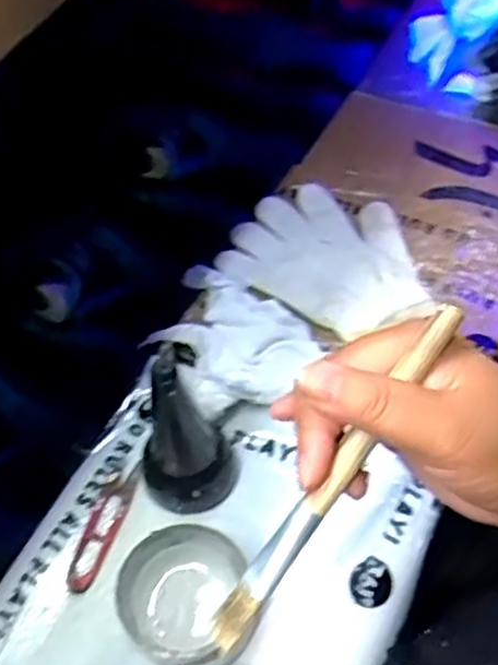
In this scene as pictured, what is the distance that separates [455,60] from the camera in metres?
0.841

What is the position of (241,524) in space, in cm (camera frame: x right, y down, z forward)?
(-0.5, 14.0, 53.9)

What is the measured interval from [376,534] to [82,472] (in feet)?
0.722

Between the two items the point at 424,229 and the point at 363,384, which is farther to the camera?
the point at 424,229

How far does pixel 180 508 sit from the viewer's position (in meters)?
0.527

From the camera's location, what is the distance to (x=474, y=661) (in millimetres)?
335

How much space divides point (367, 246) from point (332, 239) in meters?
0.033

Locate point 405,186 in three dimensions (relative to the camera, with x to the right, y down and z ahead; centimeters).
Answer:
(15.0, -13.9, 72.7)

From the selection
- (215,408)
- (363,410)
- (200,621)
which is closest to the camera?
(363,410)

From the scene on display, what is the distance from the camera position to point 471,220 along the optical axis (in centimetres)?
70.7

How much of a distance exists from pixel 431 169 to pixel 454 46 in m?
0.202

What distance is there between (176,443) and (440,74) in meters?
0.565

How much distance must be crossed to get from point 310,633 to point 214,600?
67 millimetres

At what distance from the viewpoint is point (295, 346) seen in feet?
1.991

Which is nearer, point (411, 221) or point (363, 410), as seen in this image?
point (363, 410)

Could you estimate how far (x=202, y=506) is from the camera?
521mm

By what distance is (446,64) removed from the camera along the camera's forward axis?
849mm

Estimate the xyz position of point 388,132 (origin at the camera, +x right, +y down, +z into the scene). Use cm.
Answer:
(13.9, -19.9, 76.1)

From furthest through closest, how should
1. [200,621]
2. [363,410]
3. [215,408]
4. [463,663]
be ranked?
[215,408], [200,621], [463,663], [363,410]

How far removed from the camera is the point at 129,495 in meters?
0.543

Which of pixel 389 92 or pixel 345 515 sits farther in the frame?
pixel 389 92

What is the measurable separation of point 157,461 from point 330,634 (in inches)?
6.44

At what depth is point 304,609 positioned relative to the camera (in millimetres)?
486
